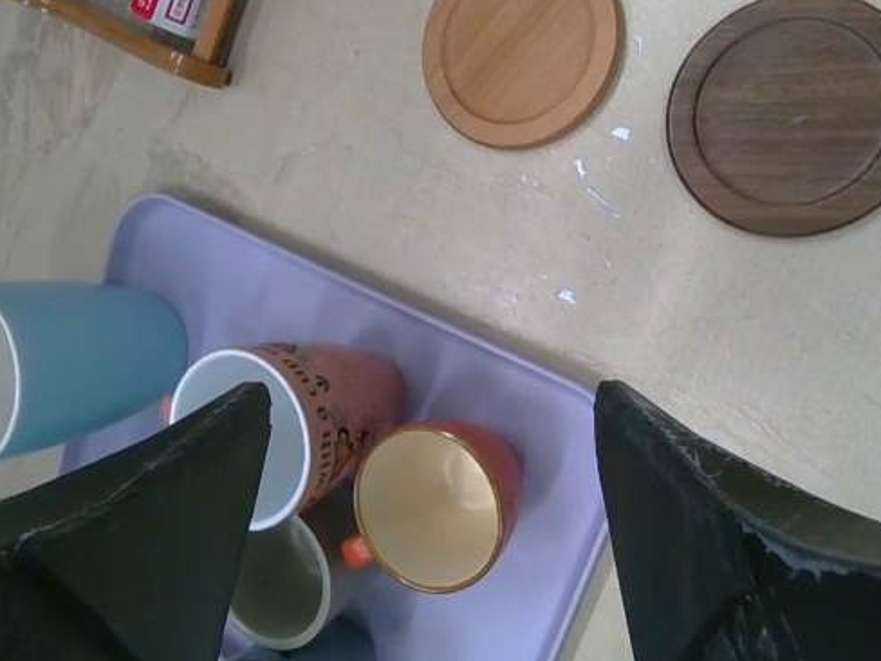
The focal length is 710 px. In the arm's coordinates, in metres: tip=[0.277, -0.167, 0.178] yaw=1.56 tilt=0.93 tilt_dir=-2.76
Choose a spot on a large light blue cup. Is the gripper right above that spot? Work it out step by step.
Large light blue cup: at (17, 367)
Spot straight below the gripper: (620, 341)
Offset right in the picture: about -0.223 m
Offset up in the picture: about -0.012 m
Picture right, in the arm's axes = (cos(yaw), sin(yaw)) = (cos(1.56), sin(1.56)) = (0.011, 1.000)
Picture up, in the arm's axes = (-sin(yaw), cos(yaw)) = (-1.000, 0.011)
Move = offset right * picture right + offset up * picture up = -0.223 * (0.011, 1.000) + (-0.012) * (-1.000, 0.011) = (0.010, -0.223) m
Goal = tip + move = (0.277, -0.167) + (0.010, -0.223) = (0.287, -0.390) m
Distance to move = sqrt(0.010^2 + (-0.223)^2) = 0.223 m
Lined up (within 0.02 m)? 0.223 >= 0.02, so no
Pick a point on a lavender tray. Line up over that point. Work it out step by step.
Lavender tray: at (482, 643)
Spot straight below the gripper: (620, 341)
Offset right in the picture: about -0.062 m
Offset up in the picture: about -0.142 m
Picture right, in the arm's axes = (cos(yaw), sin(yaw)) = (cos(1.56), sin(1.56)) = (0.011, 1.000)
Picture up, in the arm's axes = (-sin(yaw), cos(yaw)) = (-1.000, 0.011)
Move = offset right * picture right + offset up * picture up = -0.062 * (0.011, 1.000) + (-0.142) * (-1.000, 0.011) = (0.141, -0.064) m
Goal = tip + move = (0.277, -0.167) + (0.141, -0.064) = (0.418, -0.231) m
Distance to move = sqrt(0.141^2 + (-0.064)^2) = 0.155 m
Lined up already (within 0.02 m)? 0.155 >= 0.02, so no
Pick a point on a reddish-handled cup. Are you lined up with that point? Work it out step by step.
Reddish-handled cup: at (437, 481)
Spot straight below the gripper: (620, 341)
Offset right in the picture: about -0.078 m
Offset up in the picture: about -0.065 m
Picture right, in the arm's axes = (cos(yaw), sin(yaw)) = (cos(1.56), sin(1.56)) = (0.011, 1.000)
Picture up, in the arm's axes = (-sin(yaw), cos(yaw)) = (-1.000, 0.011)
Move = offset right * picture right + offset up * picture up = -0.078 * (0.011, 1.000) + (-0.065) * (-1.000, 0.011) = (0.064, -0.079) m
Goal = tip + move = (0.277, -0.167) + (0.064, -0.079) = (0.341, -0.246) m
Distance to move = sqrt(0.064^2 + (-0.079)^2) = 0.102 m
Lined up (within 0.02 m)? 0.102 >= 0.02, so no
